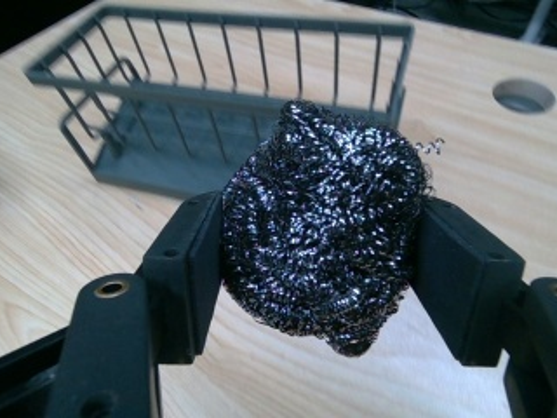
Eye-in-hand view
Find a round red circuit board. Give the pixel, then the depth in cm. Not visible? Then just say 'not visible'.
not visible
I want to know how far the point at (455, 112) is from the camera. Round it.
The depth is 32 centimetres.
How far is the dark steel-wool scouring ball @ (322, 223) from where the picture was taken? Round it. Not visible? Then just say 'not visible'.
The dark steel-wool scouring ball @ (322, 223) sits about 9 centimetres away.
Give the pixel coordinates of the basket. Not visible? Then just say 'not visible'.
(220, 105)
